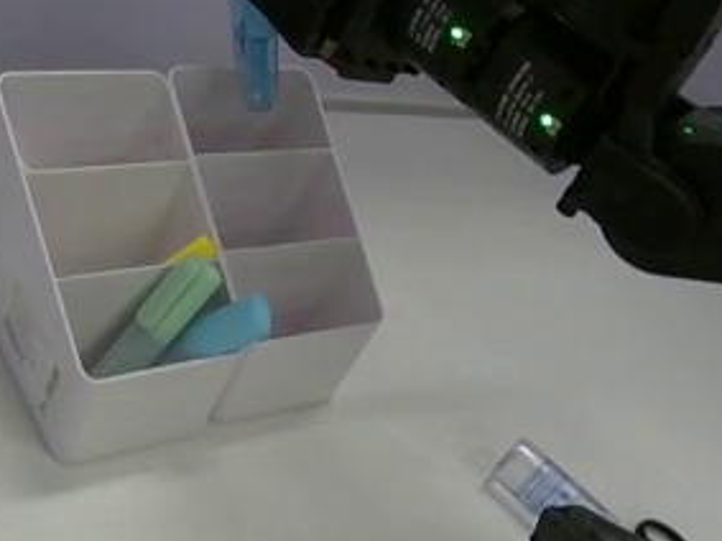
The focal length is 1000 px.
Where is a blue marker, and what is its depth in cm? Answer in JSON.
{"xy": [235, 325], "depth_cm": 49.6}
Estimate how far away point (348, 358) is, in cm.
58.0
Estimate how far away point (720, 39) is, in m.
0.932
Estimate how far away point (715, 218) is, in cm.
39.9
